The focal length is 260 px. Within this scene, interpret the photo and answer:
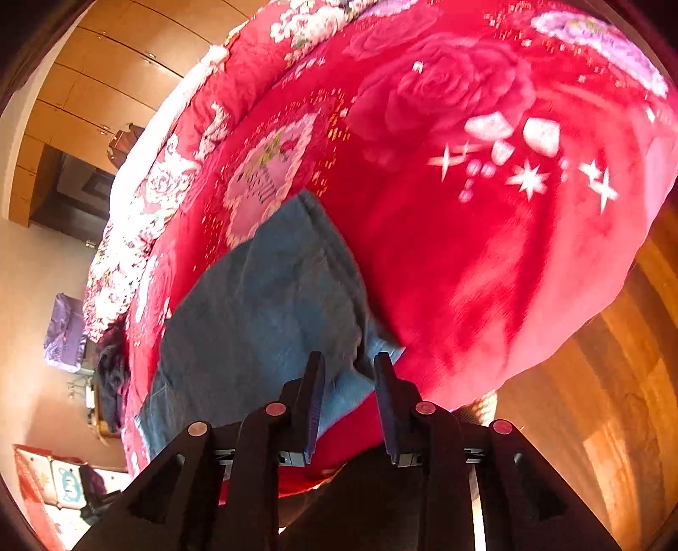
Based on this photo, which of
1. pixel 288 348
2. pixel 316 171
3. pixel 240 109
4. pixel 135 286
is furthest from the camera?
pixel 135 286

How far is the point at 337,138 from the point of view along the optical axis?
10.85 inches

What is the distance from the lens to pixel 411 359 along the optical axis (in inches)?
6.60

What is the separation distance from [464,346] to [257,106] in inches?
27.85

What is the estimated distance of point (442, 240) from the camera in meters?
0.171

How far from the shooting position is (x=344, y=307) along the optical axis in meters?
0.189

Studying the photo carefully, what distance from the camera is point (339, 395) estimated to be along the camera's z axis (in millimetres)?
175

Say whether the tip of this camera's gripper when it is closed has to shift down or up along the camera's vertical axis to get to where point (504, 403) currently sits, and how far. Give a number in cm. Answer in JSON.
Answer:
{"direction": "down", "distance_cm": 23.6}

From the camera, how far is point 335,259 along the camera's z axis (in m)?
0.210

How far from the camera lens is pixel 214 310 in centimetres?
29.1

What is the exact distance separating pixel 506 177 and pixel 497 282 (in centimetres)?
7.9

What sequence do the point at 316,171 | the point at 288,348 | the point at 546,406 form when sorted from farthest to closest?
the point at 546,406
the point at 316,171
the point at 288,348

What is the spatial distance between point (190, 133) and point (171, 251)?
0.314 metres

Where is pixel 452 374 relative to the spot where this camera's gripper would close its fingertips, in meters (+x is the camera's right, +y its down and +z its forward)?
(0.069, 0.018, 0.026)

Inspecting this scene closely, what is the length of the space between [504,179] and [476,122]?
7.3 cm

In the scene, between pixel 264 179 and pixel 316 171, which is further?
pixel 264 179

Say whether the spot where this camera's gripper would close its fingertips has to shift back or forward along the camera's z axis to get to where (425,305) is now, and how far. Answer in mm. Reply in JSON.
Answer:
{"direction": "forward", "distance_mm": 39}

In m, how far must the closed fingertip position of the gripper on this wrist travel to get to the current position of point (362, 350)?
0.047

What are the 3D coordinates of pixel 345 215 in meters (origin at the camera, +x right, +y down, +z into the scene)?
(0.000, -0.068, 0.229)

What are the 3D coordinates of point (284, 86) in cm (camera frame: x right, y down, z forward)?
(-14.6, -49.1, 46.9)

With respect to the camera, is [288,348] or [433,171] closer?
[433,171]

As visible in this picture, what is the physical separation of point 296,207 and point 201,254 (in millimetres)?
258

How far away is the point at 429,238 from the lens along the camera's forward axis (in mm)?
177

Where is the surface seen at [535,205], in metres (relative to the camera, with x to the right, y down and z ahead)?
(0.128, -0.058, 0.134)

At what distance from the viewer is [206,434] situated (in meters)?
0.064

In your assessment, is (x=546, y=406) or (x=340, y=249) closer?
(x=340, y=249)

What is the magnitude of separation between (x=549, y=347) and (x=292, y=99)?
55.4 cm
